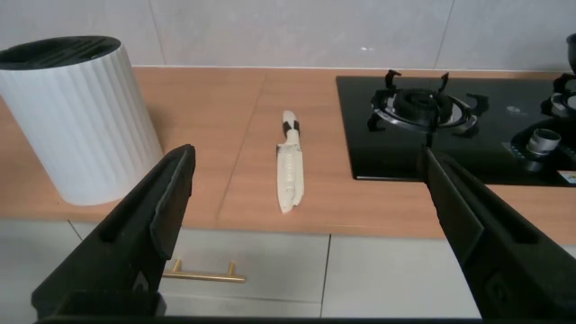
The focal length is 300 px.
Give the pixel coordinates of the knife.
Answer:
[290, 162]

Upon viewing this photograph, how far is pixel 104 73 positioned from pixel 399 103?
529 mm

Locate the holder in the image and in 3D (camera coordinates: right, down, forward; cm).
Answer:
[76, 121], at (-25.7, -4.6, 35.8)

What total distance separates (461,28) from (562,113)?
334 millimetres

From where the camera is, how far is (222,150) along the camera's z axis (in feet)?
1.737

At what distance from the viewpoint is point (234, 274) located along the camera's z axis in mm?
529

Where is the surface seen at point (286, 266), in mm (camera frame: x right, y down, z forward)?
(-1, 191, 525)

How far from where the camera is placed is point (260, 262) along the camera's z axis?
0.516 metres

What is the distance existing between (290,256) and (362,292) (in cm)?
20.2

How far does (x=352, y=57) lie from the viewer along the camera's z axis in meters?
0.850

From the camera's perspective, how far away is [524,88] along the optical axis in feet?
2.312

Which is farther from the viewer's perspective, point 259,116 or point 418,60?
point 418,60

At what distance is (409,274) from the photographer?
1.745 ft

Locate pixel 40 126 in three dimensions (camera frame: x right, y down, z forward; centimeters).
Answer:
(-29.1, -3.9, 34.5)

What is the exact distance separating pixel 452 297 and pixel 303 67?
0.679 m

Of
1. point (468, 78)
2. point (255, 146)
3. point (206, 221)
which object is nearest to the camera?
point (206, 221)

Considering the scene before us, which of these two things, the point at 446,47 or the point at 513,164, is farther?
the point at 446,47

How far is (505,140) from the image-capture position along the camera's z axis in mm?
546

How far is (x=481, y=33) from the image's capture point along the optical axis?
79.5 centimetres
